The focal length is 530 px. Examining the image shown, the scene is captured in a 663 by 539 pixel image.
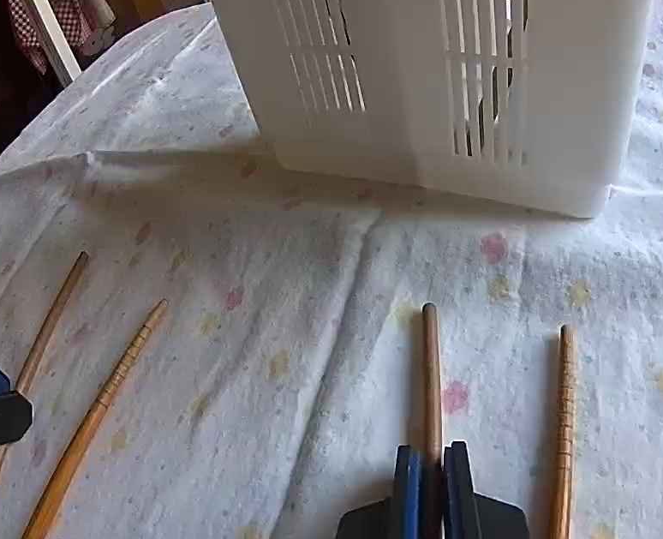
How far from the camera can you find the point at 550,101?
13.5 cm

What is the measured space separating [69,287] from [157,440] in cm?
9.4

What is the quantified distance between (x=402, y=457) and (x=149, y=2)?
1502 millimetres

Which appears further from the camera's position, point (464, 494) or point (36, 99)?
point (36, 99)

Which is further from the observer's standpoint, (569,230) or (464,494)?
(569,230)

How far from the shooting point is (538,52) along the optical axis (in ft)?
0.408

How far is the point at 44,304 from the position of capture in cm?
20.7

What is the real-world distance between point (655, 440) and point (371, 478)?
7.5 cm

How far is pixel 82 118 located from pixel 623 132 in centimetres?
32.6

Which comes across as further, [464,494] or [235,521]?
[235,521]

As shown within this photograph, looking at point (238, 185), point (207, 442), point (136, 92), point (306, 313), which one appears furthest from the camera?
point (136, 92)

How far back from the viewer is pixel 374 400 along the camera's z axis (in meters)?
0.140

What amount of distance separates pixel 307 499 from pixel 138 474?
0.181ft

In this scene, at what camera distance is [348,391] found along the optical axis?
5.66 inches

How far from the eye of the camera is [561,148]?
0.475 ft

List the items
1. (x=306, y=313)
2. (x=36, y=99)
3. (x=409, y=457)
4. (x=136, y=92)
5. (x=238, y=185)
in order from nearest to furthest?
(x=409, y=457) → (x=306, y=313) → (x=238, y=185) → (x=136, y=92) → (x=36, y=99)

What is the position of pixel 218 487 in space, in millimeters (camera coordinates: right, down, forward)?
(-33, 58, 135)

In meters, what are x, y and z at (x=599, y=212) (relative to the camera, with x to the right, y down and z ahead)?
(0.088, -0.021, 0.160)

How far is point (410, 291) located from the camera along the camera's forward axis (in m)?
0.159

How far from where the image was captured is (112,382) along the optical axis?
0.547ft

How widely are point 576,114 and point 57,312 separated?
0.203 metres

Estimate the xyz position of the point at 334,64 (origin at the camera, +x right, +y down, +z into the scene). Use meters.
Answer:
(-0.001, -0.066, 0.161)

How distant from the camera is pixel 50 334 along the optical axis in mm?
193
